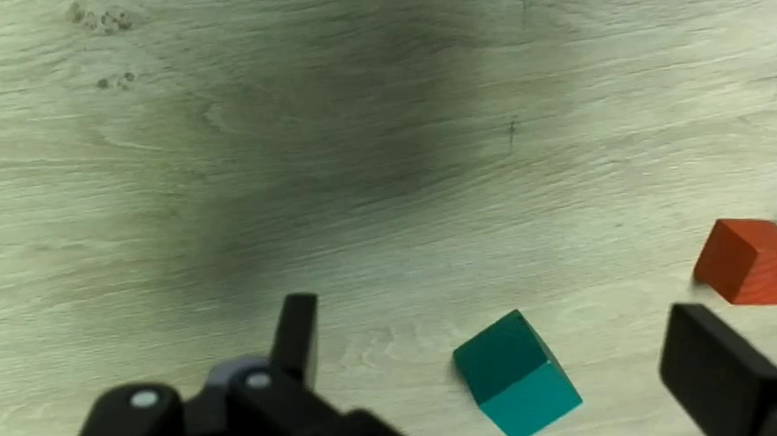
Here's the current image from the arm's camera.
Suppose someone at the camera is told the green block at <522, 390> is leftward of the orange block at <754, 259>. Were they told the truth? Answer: yes
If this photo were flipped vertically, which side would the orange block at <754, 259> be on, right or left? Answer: right
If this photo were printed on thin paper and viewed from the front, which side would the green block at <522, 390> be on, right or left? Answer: right
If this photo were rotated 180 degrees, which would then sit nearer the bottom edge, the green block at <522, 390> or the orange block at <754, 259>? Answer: the orange block
